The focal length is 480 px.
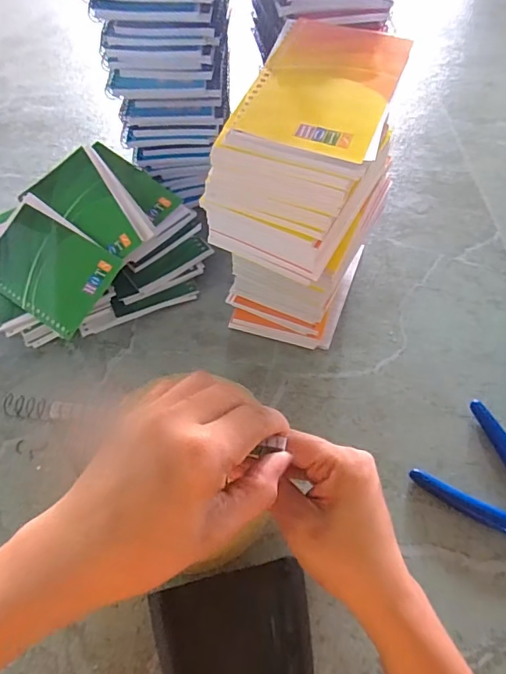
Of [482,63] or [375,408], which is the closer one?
[375,408]

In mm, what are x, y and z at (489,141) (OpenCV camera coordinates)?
(293, -243, 594)

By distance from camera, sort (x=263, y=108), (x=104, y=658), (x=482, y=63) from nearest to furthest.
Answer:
(x=263, y=108) → (x=104, y=658) → (x=482, y=63)

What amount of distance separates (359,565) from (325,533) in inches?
0.86

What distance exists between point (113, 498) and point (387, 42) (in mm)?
314

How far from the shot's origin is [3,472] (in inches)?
14.74

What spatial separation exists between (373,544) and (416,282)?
0.30m

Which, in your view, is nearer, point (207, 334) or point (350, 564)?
point (350, 564)

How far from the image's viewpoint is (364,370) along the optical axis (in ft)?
1.36

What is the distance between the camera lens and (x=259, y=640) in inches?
11.69

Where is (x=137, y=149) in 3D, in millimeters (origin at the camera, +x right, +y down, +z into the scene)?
(-118, -191, 486)

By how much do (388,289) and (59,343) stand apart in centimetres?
31.3

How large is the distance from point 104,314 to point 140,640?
10.19 inches

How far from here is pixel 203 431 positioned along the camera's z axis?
20.1 cm

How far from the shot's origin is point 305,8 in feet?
1.22

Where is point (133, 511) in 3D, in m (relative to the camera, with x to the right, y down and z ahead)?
(-0.047, 0.070, 0.191)

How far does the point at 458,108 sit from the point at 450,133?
6.6 cm

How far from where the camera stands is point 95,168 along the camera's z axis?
442mm

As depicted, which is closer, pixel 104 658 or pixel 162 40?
pixel 104 658

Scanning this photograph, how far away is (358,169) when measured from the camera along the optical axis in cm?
25.7

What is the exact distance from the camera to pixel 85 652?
312 mm

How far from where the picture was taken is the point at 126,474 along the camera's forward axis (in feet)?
0.65

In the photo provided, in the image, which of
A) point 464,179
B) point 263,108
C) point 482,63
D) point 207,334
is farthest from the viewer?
point 482,63
